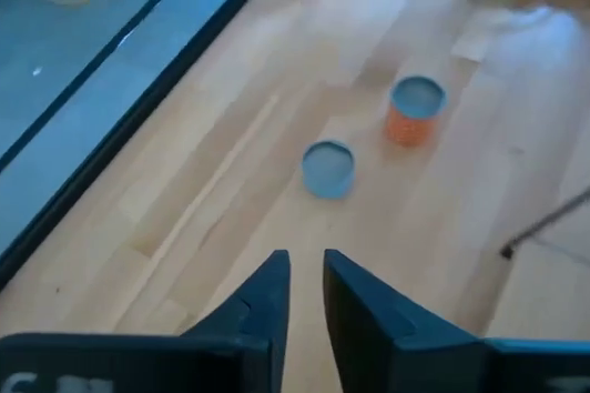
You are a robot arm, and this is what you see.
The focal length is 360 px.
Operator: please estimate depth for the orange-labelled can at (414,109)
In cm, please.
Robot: roughly 42.8 centimeters
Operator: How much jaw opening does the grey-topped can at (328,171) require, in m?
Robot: roughly 0.061 meters
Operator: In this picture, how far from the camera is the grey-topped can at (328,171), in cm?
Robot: roughly 43.8 centimeters
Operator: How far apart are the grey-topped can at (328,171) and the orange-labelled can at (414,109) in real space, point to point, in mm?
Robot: roughly 125 millimeters
